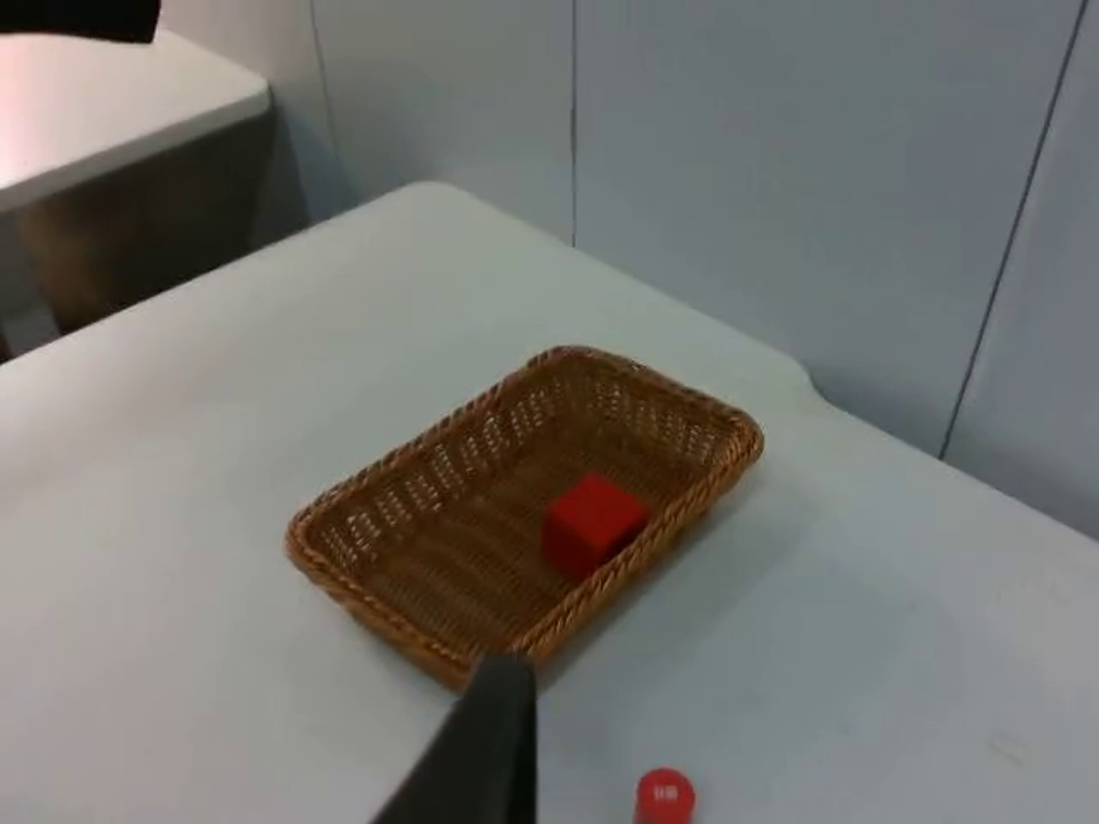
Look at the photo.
The red block located at [589, 524] is roughly 2.7 inches across.
